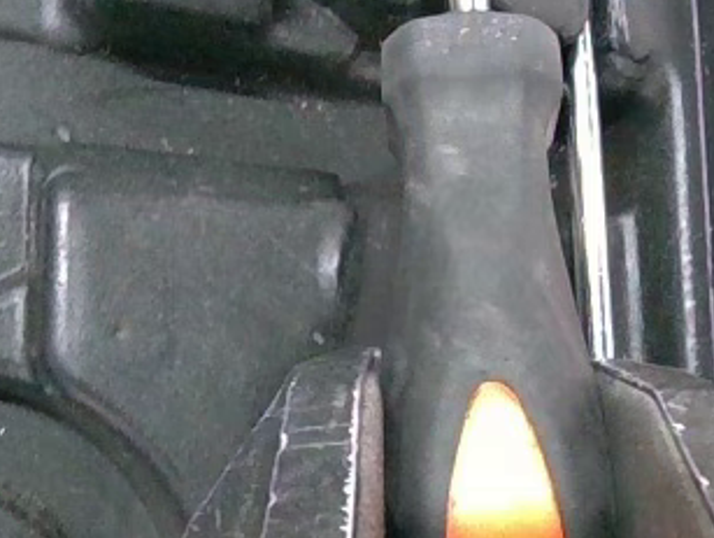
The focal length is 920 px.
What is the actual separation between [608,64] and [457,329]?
0.06m

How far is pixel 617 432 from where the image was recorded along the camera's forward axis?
0.268 feet

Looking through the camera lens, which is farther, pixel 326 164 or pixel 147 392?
pixel 326 164

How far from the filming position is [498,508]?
0.246 ft

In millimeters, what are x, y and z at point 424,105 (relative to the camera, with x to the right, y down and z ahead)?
(7, -16, 93)

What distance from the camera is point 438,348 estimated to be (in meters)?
0.08

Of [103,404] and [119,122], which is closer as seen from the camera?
[103,404]

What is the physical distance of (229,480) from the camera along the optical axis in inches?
2.73

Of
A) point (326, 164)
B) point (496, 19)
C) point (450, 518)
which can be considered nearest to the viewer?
point (450, 518)

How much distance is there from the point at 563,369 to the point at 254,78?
0.06 m

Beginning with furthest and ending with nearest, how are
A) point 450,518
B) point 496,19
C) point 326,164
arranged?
point 326,164, point 496,19, point 450,518

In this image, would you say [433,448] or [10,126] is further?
[10,126]

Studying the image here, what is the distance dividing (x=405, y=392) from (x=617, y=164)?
0.219ft

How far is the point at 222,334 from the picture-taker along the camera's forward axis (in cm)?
9.9

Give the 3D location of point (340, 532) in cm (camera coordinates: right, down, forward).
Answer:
(-0.1, 1.8, 6.2)

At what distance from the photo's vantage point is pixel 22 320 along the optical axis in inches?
3.76

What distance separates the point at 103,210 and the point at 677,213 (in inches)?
3.06

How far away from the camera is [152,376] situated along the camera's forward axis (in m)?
0.10

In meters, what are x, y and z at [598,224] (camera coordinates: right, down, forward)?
(0.033, -0.006, 0.125)

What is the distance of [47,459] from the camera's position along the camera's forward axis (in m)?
0.09

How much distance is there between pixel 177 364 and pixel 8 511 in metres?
0.02

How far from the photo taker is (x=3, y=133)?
10.7 centimetres
